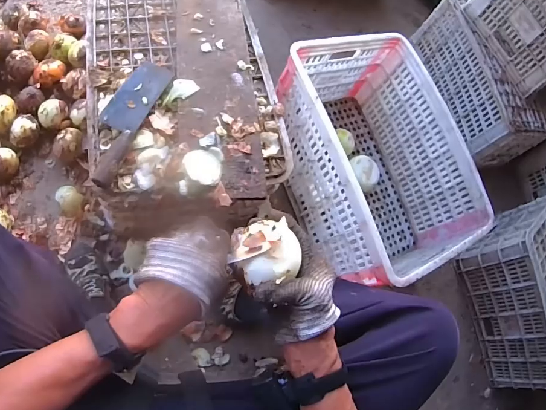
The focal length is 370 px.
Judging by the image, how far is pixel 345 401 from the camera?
0.38 metres

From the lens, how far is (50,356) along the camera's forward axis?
291 mm

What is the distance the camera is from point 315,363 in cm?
38.4

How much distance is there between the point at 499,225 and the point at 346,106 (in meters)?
0.68

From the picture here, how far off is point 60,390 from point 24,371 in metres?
0.04

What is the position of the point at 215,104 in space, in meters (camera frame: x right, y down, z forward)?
(-0.096, -0.171, 0.615)

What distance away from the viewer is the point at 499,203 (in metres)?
2.14

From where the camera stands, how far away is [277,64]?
1043 mm

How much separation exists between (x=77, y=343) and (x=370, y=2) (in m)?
1.46

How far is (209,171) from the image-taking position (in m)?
0.57

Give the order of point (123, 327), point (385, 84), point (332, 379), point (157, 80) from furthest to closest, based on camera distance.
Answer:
1. point (385, 84)
2. point (157, 80)
3. point (332, 379)
4. point (123, 327)

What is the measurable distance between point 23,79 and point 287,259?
815 millimetres

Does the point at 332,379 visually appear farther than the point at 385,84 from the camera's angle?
No

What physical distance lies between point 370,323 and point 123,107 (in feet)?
1.67

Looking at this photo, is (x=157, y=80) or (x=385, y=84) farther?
(x=385, y=84)

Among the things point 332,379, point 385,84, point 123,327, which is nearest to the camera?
point 123,327

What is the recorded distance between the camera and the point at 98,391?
38.9 cm

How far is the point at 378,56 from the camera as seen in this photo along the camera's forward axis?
0.88 m

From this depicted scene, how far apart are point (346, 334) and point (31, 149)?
78.0 centimetres

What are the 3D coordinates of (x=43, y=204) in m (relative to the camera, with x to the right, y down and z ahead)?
(-0.520, 0.009, 0.738)

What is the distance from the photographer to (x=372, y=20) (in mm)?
1259

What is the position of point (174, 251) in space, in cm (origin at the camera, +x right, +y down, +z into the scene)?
(-9.7, 4.7, 36.2)
